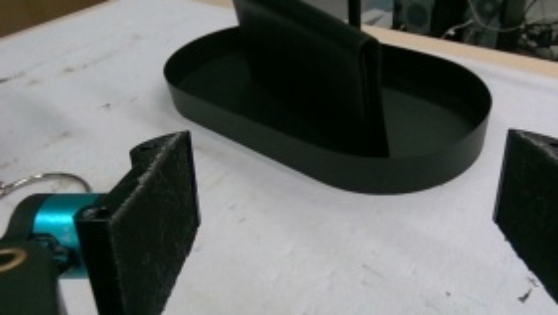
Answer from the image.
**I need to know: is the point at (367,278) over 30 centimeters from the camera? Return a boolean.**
False

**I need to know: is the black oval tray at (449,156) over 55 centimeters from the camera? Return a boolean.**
False

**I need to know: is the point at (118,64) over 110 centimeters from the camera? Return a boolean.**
False

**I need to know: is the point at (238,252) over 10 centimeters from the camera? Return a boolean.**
True

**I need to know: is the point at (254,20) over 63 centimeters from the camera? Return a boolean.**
False

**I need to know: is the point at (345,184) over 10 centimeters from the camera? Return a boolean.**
True

